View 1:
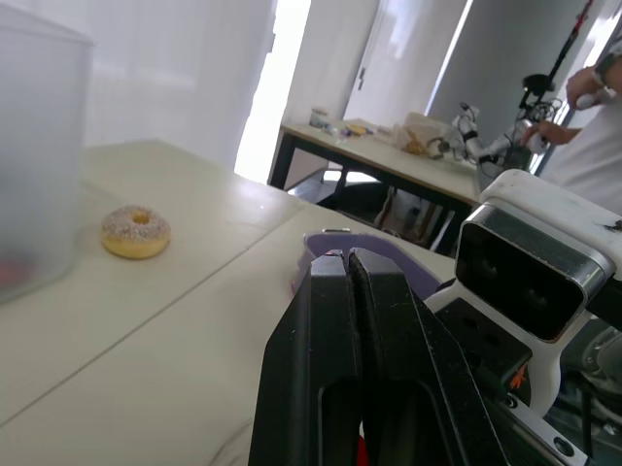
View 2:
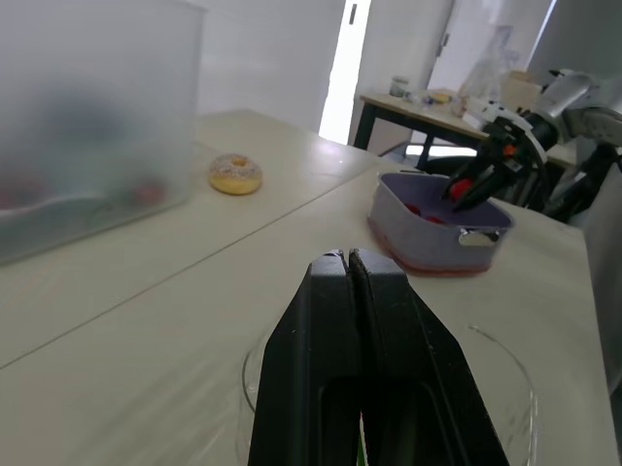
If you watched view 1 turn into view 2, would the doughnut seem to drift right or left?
right

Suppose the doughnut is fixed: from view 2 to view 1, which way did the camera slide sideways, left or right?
right

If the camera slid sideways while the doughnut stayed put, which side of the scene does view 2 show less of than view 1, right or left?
right

